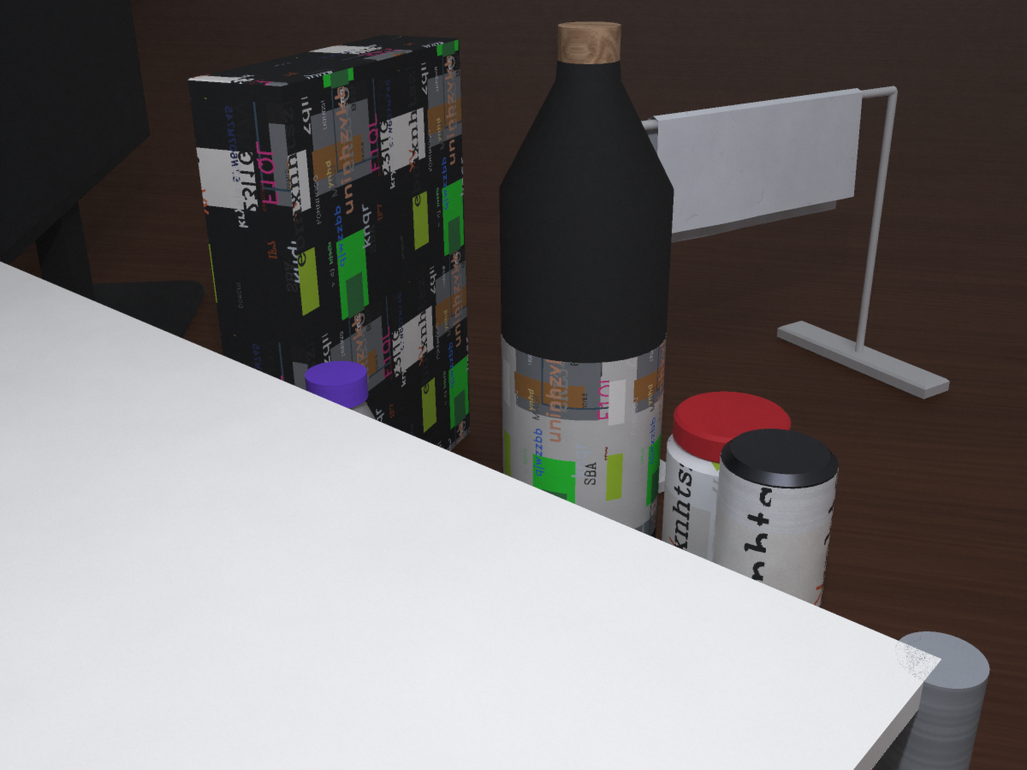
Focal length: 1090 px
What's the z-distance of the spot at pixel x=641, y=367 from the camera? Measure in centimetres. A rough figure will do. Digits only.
55
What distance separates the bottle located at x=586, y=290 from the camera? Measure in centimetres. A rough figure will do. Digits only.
52
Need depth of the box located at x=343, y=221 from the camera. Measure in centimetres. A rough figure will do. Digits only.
60
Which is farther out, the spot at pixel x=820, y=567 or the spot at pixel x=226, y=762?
spot at pixel x=820, y=567
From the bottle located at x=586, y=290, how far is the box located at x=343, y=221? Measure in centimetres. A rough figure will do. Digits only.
16
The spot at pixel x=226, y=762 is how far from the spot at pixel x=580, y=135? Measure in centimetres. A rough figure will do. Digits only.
38
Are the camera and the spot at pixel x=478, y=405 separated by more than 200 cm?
No
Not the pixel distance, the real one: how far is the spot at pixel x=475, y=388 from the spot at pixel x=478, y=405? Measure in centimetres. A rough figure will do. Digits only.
3
